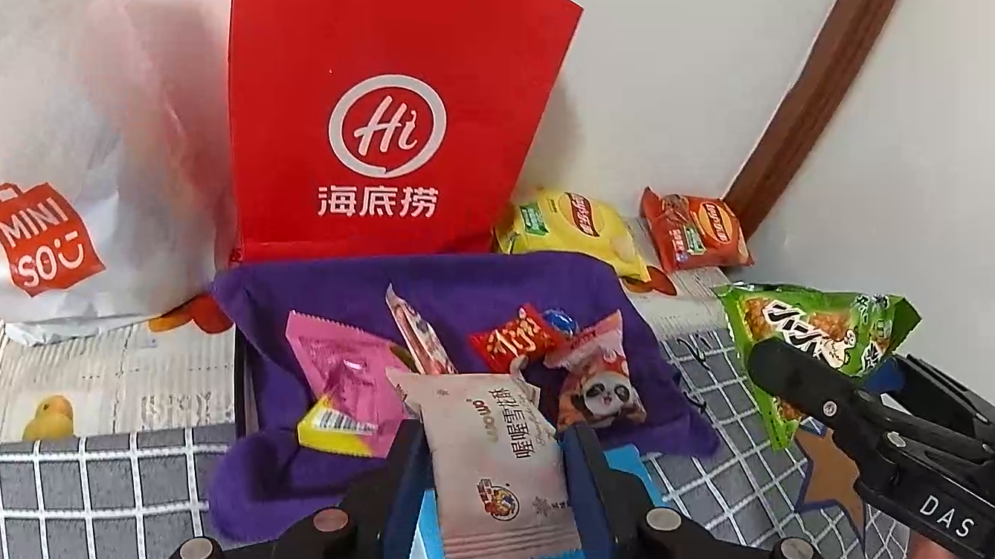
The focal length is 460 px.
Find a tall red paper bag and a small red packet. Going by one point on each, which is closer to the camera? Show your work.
Tall red paper bag: pixel (393, 84), depth ≈ 27.2 cm
Small red packet: pixel (525, 335), depth ≈ 37.2 cm
Compare the depths: 27.2 < 37.2
Closer to the camera: tall red paper bag
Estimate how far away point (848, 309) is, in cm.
13.7
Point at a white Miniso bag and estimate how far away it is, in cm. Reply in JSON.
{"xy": [129, 238], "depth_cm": 23.6}
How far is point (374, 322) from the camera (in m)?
0.37
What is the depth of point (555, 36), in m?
0.27
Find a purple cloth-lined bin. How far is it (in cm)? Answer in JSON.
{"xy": [269, 483], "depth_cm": 23.5}
